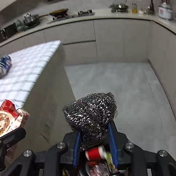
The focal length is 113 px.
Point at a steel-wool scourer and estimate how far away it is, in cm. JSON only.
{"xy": [91, 113], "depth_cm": 12.4}
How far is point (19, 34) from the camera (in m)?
1.468
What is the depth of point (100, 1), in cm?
140.0
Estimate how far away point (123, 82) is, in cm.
145.2
